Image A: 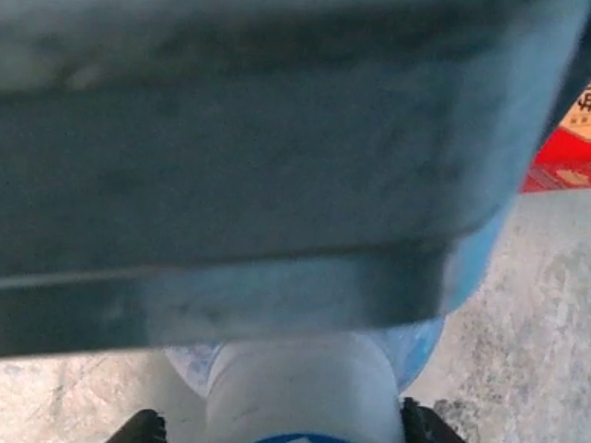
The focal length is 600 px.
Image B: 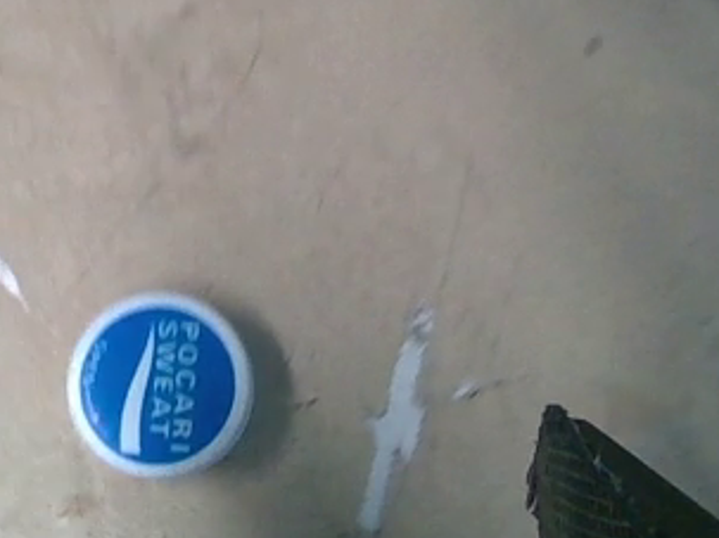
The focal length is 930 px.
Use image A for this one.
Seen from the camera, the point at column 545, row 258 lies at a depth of 416mm.
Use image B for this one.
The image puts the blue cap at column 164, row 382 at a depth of 147mm.
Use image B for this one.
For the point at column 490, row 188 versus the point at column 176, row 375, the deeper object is the point at column 490, row 188.
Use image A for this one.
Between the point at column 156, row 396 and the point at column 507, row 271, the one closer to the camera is the point at column 156, row 396.
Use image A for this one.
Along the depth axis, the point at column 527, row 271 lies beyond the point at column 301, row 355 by 316mm.
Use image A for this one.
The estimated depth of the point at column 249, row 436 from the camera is 80mm.
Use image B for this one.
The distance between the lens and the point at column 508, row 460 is 166mm.
